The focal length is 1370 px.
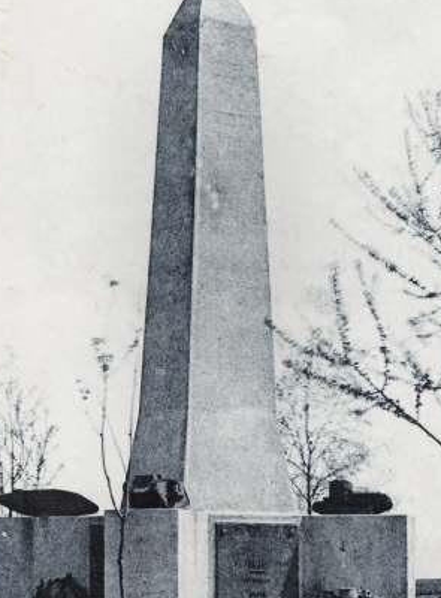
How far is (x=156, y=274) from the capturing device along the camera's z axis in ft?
42.1

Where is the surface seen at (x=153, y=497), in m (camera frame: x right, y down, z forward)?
(-0.57, 1.67, 11.53)

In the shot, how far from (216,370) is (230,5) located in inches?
141

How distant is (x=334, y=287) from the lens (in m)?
11.1

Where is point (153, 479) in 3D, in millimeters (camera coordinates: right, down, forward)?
(-569, 1523, 11538)

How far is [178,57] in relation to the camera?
42.9 ft

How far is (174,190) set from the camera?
12.8 meters

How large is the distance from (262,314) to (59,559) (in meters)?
2.94

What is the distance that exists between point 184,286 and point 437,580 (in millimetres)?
27801

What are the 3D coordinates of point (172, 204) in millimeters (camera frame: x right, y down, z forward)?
(-445, -882, 12811)

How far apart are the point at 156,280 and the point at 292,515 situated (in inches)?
99.3

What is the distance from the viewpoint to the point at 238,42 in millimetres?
13145

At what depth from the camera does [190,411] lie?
40.2 ft

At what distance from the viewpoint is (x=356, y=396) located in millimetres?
10701

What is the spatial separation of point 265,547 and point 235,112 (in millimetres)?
4075

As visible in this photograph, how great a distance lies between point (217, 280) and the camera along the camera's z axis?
1258cm

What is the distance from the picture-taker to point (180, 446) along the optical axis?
12.2 m

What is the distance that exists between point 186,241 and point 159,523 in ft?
9.03
